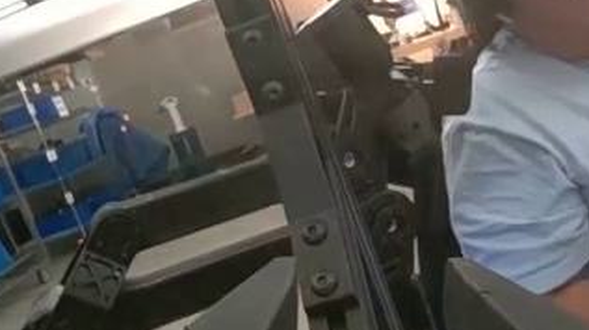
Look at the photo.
Q: Looking at this photo, what's the depth of pixel 210,149?
(a) 10.70 m (b) 4.89 m (c) 7.23 m (d) 3.31 m
A: b
Q: Please report the distance between the lens and pixel 52,30.
(a) 14.03 m (b) 5.05 m (c) 8.42 m
A: b
Q: Work out how far pixel 143,102 is from the camera's viewpoint.
(a) 6.99 m (b) 2.49 m (c) 3.51 m (d) 4.96 m
A: d
Q: distance from camera to pixel 166,145?
(a) 18.12 m (b) 11.75 m (c) 4.94 m (d) 7.62 m
A: c
Q: So how far is pixel 166,145 from pixel 25,89?
(a) 1.30 m (b) 2.64 m
A: a
Q: From the camera, how far is pixel 225,112?
(a) 2.40 m (b) 4.86 m
A: b
Q: distance camera pixel 34,145
(a) 22.97 m (b) 48.86 m (c) 10.80 m (d) 5.08 m
A: d
